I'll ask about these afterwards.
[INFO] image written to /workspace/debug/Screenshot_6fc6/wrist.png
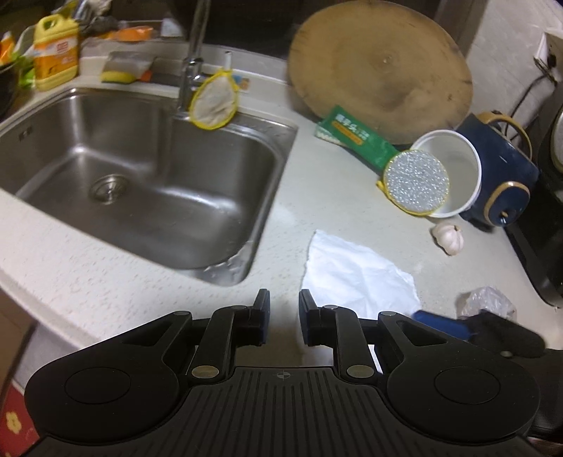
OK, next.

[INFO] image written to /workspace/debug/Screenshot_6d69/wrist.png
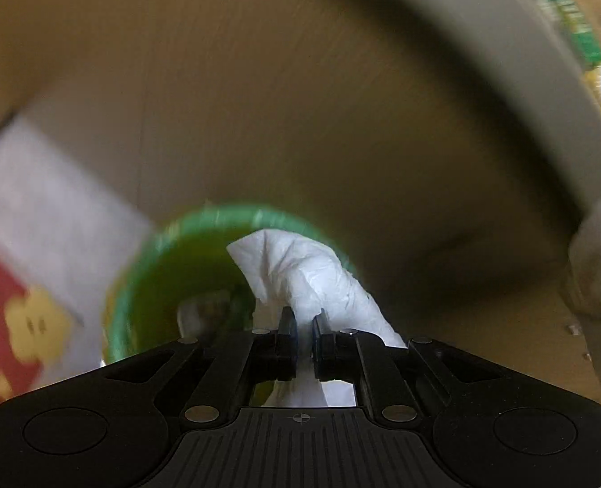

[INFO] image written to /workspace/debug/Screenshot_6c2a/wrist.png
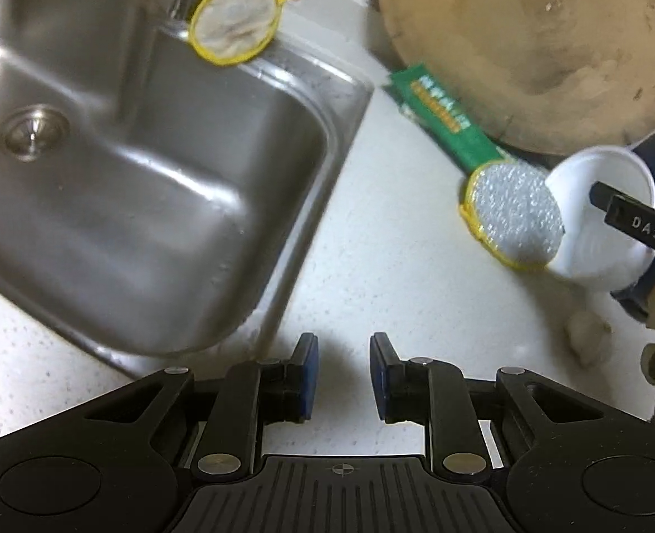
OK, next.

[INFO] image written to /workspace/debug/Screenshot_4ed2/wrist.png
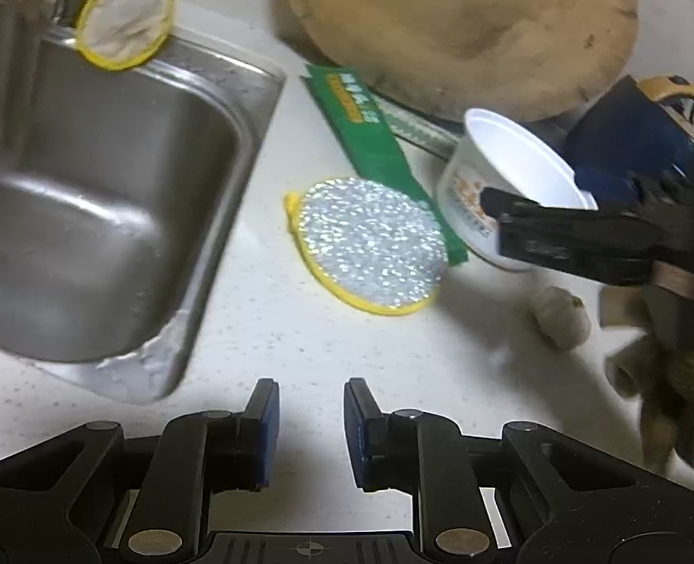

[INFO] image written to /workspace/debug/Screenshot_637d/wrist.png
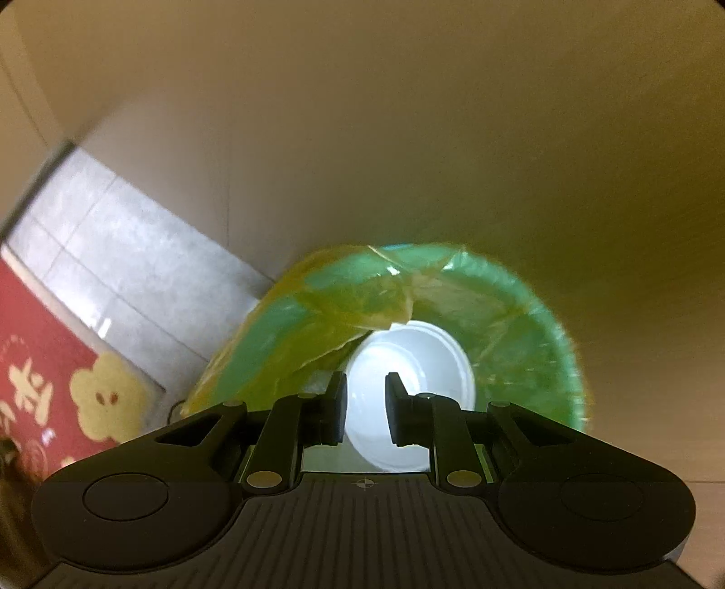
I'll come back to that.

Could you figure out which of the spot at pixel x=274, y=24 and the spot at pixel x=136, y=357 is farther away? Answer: spot at pixel x=136, y=357
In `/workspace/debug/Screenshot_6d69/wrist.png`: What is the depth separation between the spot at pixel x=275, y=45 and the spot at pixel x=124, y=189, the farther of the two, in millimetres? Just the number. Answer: 443
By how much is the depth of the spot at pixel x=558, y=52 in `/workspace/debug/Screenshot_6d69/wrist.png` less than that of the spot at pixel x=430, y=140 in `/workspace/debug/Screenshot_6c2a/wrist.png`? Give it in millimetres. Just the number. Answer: 296
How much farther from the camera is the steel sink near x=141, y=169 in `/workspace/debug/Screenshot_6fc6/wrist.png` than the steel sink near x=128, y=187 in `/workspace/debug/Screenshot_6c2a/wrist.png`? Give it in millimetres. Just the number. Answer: 100
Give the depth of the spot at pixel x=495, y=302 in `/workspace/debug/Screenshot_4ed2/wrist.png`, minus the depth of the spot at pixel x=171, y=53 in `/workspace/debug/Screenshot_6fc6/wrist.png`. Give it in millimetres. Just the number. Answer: -100
